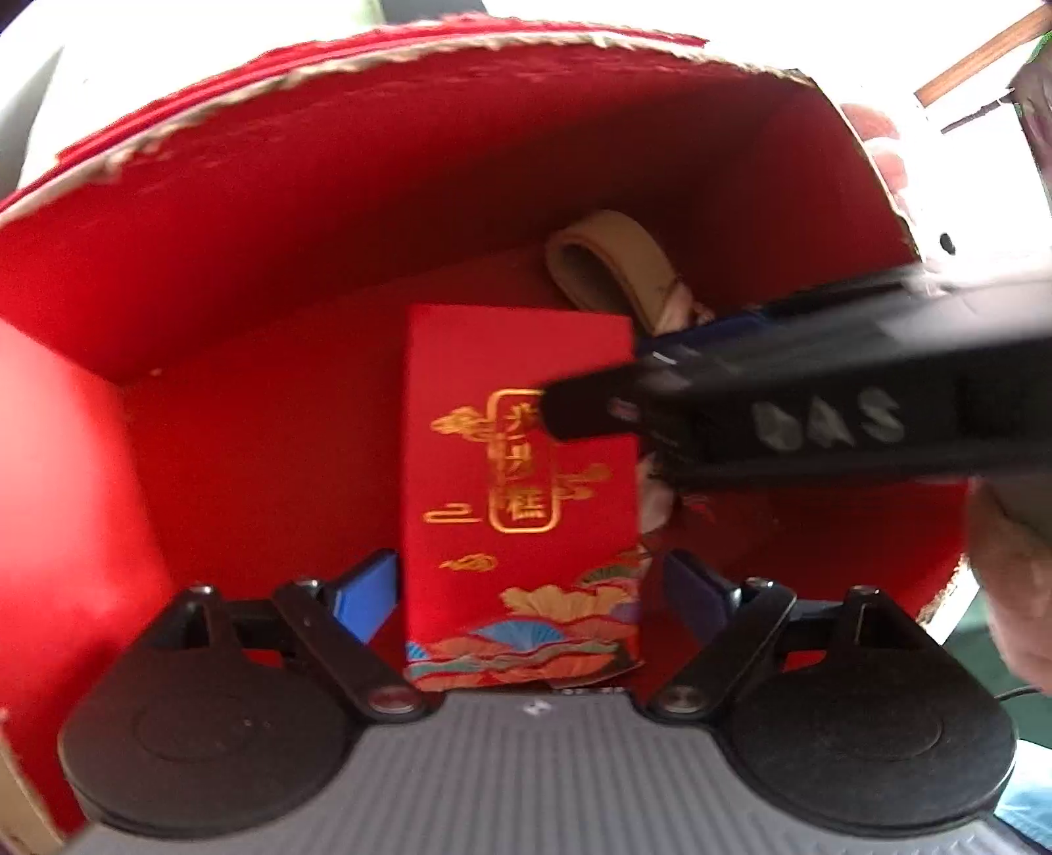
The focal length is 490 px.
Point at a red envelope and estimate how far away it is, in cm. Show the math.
Location: (519, 473)
Opposite edges: (400, 499), (636, 499)
Size in pixels = 636 - 400 = 236 px
Actual size ≈ 7.7 cm
Depth = focal length * actual size / size in pixels = 490 * 7.7 / 236 = 16.0 cm
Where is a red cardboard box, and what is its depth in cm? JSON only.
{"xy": [263, 217], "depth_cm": 10.5}
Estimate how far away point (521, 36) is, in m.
0.082
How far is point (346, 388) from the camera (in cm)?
18.4
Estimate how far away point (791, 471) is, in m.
0.077
